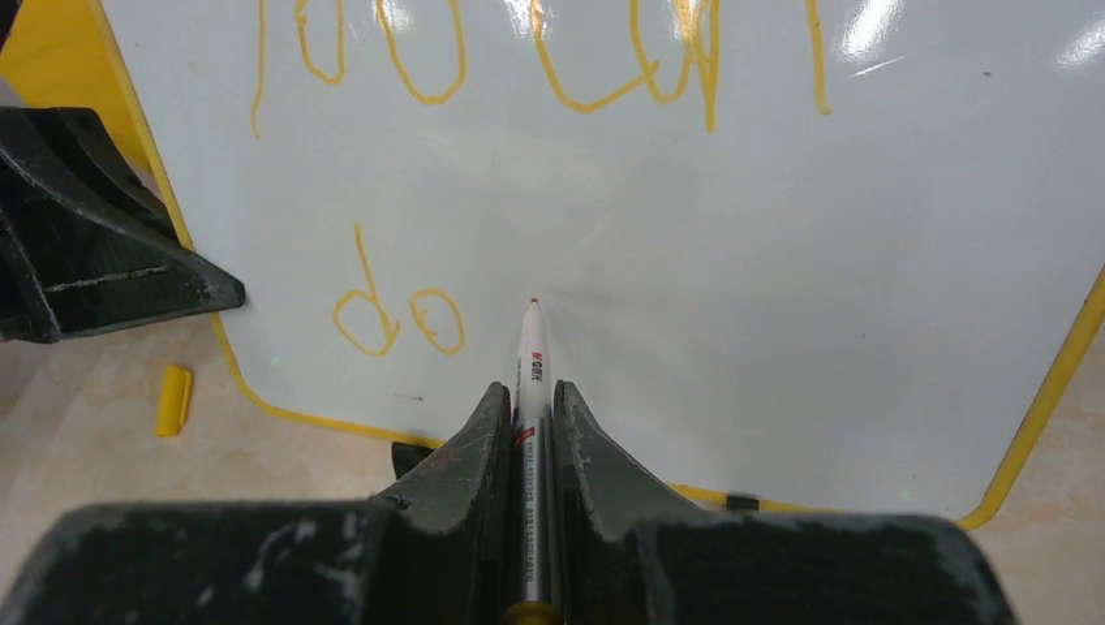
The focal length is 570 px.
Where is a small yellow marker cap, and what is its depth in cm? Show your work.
Position in the image: (177, 376)
Edge pixels: (168, 436), (179, 368)
Size in the image = √((179 − 168)² + (436 − 368)²) = 69 px
Physical size ≈ 4.0 cm
Depth = focal length × physical size ÷ size in the image = 570 × 4.0 ÷ 69 = 33.0 cm
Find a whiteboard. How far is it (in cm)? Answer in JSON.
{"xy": [807, 272], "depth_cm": 18.4}
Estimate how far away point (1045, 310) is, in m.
0.17
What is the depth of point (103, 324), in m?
0.26
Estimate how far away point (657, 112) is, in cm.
17.3
